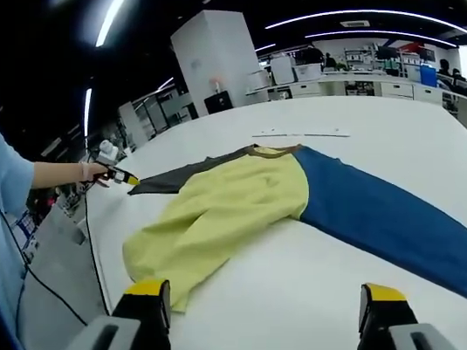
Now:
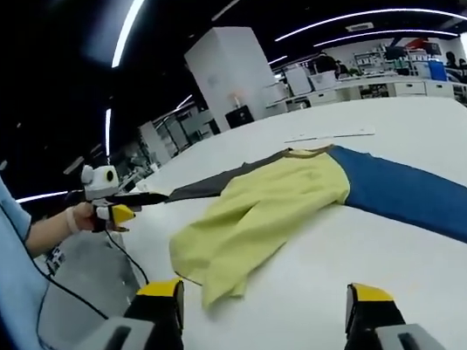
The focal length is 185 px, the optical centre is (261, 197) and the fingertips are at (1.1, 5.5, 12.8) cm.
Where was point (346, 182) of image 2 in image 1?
[305, 193]
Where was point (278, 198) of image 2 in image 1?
[228, 207]
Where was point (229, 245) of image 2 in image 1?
[175, 255]
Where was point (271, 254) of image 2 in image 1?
[215, 270]
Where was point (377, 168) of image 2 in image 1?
[344, 177]
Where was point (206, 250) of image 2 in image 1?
[154, 259]
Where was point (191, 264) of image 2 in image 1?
[142, 271]
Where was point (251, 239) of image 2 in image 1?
[198, 251]
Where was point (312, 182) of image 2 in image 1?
[269, 190]
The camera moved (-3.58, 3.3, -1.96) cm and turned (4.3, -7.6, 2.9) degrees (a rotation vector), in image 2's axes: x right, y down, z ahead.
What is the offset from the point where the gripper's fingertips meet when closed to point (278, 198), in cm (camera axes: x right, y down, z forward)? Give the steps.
Match in image 1: (228, 207)
Lens distortion: small
With the camera's turn undone = (228, 207) rotated by (-4.3, 7.6, -2.9) degrees = (254, 222)
Disparity in x = 254 − 278 = -24 px
Pixels from centre = 254 − 261 = -7 px
Depth = (focal length × move right − pixels from centre × move ahead) / disparity = (185 × (-3.58) − (-7) × (-1.96)) / (-24) = (-662.3 − 13.72) / (-24) = -676.02 / (-24) = 28.2 cm
Right of the camera = (x − centre x) × depth / focal length = (278 − 261) × 28.2 / 185 = 2.6 cm
Down from the camera = (y − centre y) × depth / focal length = (198 − 197) × 28.2 / 185 = 0.2 cm
From the fingertips = (right, down, depth) − fingertips = (2.6, 0.2, 28.2) − (1.1, 5.5, 12.8) = (1.5, -5.3, 15.4) cm
Between the fingers? no
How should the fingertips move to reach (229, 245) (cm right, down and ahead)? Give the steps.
Match in image 1: (175, 255)
Lens distortion: too large to triangulate
Depth by eye ≈ 23.1 cm
Right of the camera ≈ -4.2 cm
Down from the camera ≈ 6.3 cm
From the fingertips = (right, down, depth) − fingertips = (-4.2, 6.3, 23.1) − (1.1, 5.5, 12.8) = (-5.3, 0.8, 10.3) cm
Between the fingers? no
